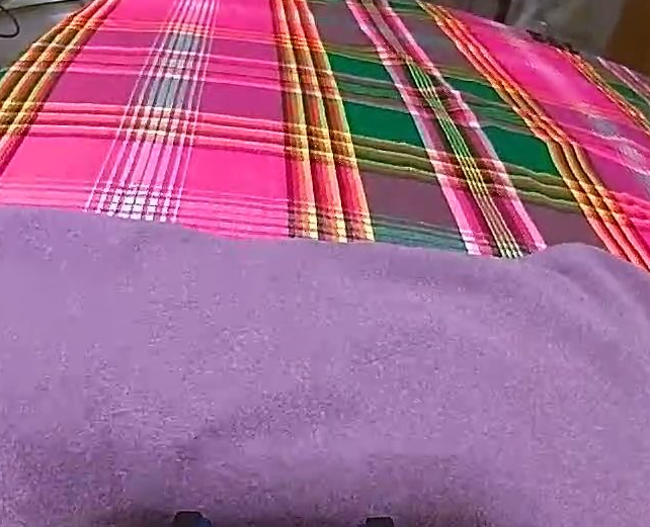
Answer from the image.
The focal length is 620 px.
<question>What's the depth to the point at (624, 296)? (in cm)</question>
<answer>19.7</answer>
<question>Estimate the camera's range to the point at (483, 235). (in cm)</question>
<answer>24.3</answer>
<question>Can you tell me whether the point at (286, 346) or the point at (127, 470) is closer to the camera?</question>
<answer>point at (127, 470)</answer>
<question>depth of the point at (301, 222)
(in cm)</question>
<answer>22.2</answer>
<question>The point at (400, 42) is how far from the camera? (in cm)</question>
<answer>43.3</answer>
<question>Say the depth of the point at (296, 281). (in cm)</question>
<answer>17.3</answer>
<question>The point at (624, 296) from the point at (301, 222), distance? (in cm)</question>
<answer>11.6</answer>
